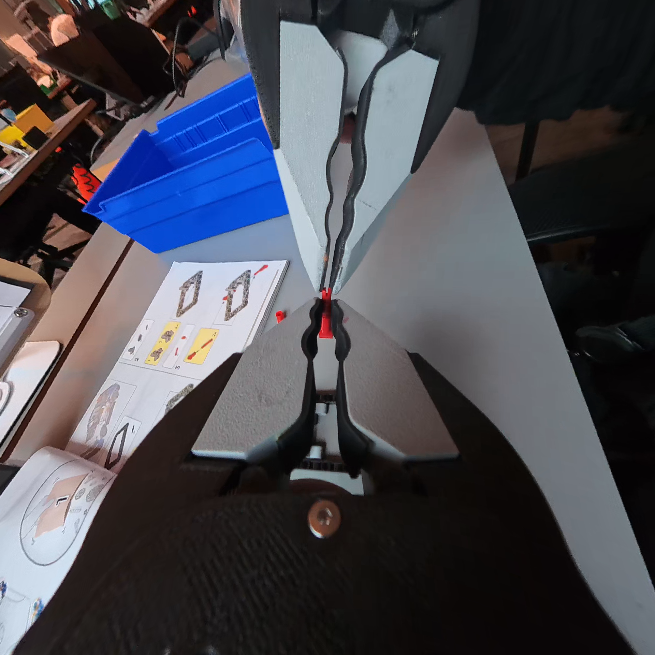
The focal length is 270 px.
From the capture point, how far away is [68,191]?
2.345 meters

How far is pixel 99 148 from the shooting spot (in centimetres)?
286.4

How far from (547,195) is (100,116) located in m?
5.076

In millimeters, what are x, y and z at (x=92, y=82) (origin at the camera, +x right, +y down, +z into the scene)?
(-520, -542, 608)

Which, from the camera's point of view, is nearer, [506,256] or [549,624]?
[549,624]

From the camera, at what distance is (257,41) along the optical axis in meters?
0.100

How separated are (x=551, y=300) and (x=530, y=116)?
0.603 ft

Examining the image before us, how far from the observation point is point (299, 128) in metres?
0.110

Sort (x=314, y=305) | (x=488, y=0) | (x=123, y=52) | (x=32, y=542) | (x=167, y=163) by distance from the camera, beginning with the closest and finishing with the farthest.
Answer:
(x=314, y=305) → (x=488, y=0) → (x=32, y=542) → (x=167, y=163) → (x=123, y=52)

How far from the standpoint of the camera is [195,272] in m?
0.373

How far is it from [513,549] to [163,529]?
0.062 m

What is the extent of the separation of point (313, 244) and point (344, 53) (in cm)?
8.2

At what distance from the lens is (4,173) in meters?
1.354

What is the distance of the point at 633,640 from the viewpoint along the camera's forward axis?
0.391ft

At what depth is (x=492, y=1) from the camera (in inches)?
6.62

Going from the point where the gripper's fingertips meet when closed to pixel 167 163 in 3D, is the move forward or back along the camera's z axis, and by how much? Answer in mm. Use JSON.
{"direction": "forward", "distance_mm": 351}

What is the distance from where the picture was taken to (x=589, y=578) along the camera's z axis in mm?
132

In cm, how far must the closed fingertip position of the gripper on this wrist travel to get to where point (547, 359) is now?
15.3

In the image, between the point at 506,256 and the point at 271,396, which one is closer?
the point at 271,396

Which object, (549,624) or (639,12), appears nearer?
(549,624)

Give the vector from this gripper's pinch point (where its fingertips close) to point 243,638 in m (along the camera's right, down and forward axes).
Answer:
(-0.011, 0.058, -0.114)

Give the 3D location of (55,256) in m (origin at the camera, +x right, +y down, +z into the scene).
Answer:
(-1.967, -0.517, 1.987)

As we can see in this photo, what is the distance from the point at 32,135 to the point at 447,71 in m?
2.267

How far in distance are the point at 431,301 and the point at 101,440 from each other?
356 millimetres

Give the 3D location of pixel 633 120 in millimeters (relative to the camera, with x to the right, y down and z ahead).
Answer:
(1177, -796, 1057)

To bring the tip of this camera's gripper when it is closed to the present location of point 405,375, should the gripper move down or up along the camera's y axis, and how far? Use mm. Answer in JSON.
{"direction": "down", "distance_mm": 30}

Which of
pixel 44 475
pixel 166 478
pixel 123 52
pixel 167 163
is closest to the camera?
pixel 166 478
